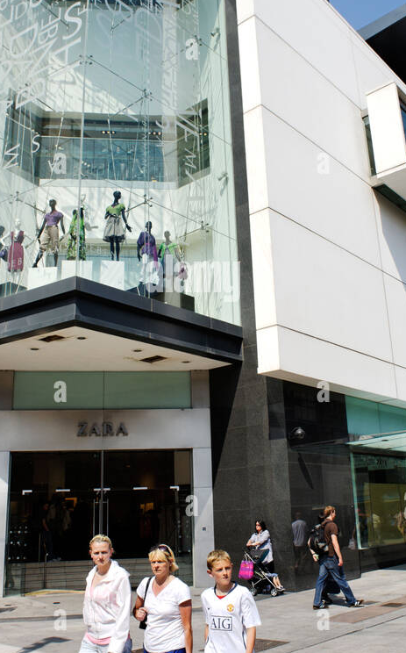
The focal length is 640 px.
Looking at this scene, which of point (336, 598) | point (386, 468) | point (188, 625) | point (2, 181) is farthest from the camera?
point (386, 468)

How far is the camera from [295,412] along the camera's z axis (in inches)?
666

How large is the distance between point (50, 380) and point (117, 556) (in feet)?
17.0

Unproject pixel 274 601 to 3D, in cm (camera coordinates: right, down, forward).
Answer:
(158, 612, 1442)

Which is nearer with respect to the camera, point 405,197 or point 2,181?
point 2,181

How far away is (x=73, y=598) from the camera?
1615 cm

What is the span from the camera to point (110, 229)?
15.3 m

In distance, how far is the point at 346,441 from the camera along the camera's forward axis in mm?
18290

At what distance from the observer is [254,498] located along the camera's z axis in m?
16.4

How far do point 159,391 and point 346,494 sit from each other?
6029mm

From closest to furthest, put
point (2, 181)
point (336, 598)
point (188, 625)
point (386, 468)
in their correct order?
point (188, 625), point (336, 598), point (2, 181), point (386, 468)

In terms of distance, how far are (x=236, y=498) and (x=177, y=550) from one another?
242cm

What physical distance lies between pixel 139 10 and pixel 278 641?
53.6 ft

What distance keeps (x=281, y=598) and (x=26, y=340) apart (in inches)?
329

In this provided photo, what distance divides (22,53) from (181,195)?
232 inches

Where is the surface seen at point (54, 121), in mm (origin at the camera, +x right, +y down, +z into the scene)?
(-3699, -5107, 15905)

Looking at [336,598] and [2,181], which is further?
[2,181]

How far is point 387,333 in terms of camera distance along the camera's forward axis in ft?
70.9

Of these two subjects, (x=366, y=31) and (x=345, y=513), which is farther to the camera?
(x=366, y=31)

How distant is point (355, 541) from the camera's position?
18.4 meters

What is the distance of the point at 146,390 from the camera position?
60.3ft

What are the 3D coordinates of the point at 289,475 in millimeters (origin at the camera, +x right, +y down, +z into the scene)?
(2147, 3683, 16014)

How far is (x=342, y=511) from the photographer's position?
17743mm
